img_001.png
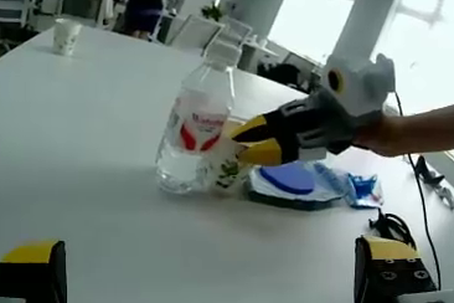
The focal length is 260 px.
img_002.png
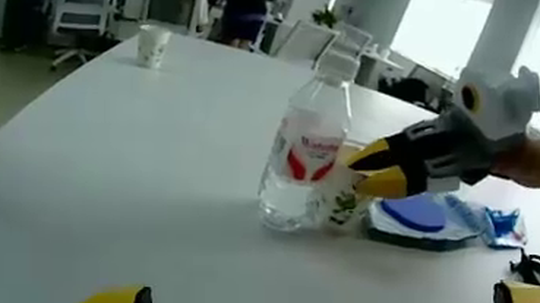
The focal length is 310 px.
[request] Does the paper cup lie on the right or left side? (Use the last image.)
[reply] Left.
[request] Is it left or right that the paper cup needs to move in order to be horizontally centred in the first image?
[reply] Right.
